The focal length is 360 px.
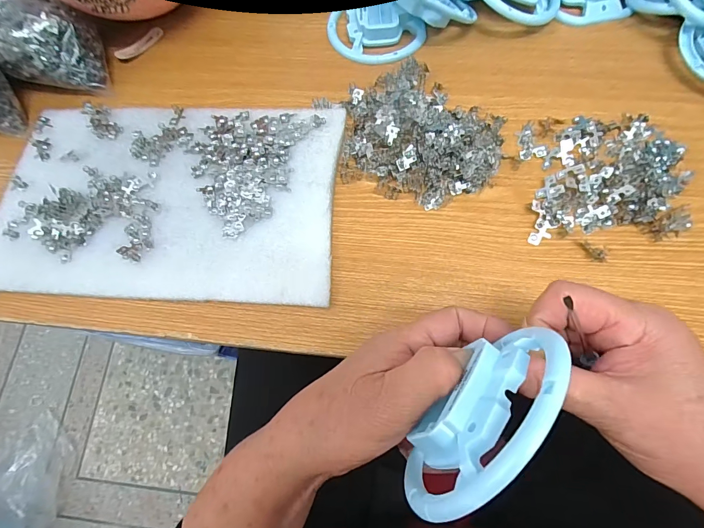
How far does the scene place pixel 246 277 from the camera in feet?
0.946

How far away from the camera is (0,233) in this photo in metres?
0.322

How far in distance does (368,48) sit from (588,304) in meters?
0.320

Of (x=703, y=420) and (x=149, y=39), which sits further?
(x=149, y=39)

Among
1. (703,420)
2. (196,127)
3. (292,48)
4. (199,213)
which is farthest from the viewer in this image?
(292,48)

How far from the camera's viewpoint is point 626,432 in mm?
170

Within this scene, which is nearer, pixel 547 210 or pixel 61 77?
pixel 547 210

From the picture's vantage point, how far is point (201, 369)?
1059 millimetres

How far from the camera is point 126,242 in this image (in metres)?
0.302

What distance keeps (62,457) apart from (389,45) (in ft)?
4.325

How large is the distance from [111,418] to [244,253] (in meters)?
1.056

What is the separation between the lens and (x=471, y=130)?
1.041ft

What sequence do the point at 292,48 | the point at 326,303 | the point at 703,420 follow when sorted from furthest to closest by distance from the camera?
1. the point at 292,48
2. the point at 326,303
3. the point at 703,420

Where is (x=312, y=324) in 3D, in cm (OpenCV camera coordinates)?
(-3.0, 4.7, 27.9)

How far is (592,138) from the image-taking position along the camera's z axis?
1.009 ft

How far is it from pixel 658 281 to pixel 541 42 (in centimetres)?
25.0

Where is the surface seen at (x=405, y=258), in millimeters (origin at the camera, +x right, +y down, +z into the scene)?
(43, -5, 291)

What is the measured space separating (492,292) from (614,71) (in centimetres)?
25.2

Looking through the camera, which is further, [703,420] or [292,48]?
[292,48]

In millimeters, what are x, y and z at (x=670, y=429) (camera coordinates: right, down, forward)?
(144, 75, 163)

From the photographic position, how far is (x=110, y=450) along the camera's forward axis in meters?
1.013

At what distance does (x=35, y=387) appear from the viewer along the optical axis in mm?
1148

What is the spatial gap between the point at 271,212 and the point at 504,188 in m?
0.198
